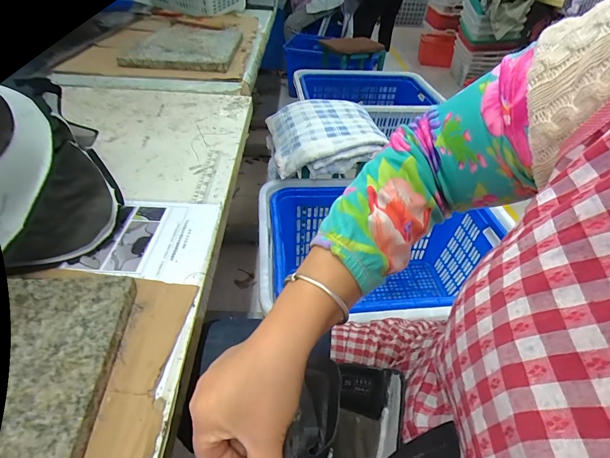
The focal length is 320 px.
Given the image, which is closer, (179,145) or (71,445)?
(71,445)

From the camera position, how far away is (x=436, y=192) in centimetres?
29.2

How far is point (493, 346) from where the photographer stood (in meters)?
0.15

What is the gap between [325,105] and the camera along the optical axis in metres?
1.30

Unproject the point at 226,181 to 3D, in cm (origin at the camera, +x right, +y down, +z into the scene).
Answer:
(-13.4, -8.1, 55.0)

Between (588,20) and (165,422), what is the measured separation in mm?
420

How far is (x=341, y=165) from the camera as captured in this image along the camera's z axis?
3.630ft

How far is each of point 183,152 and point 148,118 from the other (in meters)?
0.17

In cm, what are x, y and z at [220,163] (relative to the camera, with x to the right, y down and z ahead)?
(-15.2, -11.7, 58.4)

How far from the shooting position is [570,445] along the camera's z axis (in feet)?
0.37

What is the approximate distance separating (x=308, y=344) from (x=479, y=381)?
118mm

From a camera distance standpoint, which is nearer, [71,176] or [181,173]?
[71,176]

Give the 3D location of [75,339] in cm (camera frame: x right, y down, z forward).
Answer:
(-21.4, 10.3, 30.2)

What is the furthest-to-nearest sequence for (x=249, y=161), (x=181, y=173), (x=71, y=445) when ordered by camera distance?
(x=249, y=161)
(x=181, y=173)
(x=71, y=445)

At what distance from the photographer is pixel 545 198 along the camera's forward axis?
179 millimetres

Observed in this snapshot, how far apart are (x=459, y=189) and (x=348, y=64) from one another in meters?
2.06

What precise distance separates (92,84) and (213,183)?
21.53 inches

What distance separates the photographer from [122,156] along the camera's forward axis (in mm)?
584

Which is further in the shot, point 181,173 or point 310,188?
point 310,188

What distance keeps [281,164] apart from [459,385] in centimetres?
97.8

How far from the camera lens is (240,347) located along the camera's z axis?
0.840ft

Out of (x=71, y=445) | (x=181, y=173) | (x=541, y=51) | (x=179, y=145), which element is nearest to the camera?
(x=541, y=51)

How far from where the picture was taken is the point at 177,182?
53.2 cm
